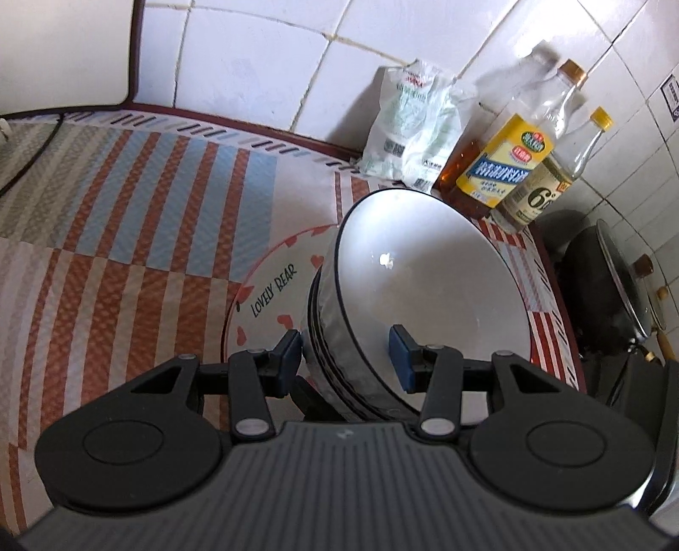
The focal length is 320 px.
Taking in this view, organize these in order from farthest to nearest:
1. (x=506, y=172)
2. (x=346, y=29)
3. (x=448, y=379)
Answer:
(x=506, y=172) → (x=346, y=29) → (x=448, y=379)

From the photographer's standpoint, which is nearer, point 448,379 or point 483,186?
point 448,379

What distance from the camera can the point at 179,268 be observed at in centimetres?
20.0

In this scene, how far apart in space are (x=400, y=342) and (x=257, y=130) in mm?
294

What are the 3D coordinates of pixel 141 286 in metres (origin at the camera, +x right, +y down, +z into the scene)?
(-0.134, 0.016, 0.180)

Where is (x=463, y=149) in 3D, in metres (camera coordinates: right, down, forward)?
(0.159, -0.150, 0.376)

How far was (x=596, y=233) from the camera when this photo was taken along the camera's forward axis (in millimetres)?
404

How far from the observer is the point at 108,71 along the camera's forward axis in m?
0.206

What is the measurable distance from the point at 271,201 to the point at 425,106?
0.641 feet

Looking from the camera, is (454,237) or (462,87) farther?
(462,87)

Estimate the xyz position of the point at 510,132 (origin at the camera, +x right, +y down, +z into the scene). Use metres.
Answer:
(0.194, -0.152, 0.306)

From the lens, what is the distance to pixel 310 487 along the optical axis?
0.044 metres

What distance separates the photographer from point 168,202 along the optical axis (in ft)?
0.725

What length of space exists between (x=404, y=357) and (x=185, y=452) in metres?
0.078

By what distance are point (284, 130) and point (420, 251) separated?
9.76 inches

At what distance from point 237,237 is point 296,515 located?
0.219m

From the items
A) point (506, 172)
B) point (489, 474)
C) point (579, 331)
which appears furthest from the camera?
point (579, 331)

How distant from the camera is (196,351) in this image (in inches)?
6.99

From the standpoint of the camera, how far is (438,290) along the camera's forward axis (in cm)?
18.0

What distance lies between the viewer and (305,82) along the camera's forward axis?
0.974 ft

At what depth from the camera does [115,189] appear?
202 mm

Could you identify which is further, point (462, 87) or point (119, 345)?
point (462, 87)

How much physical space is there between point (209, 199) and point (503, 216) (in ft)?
1.299
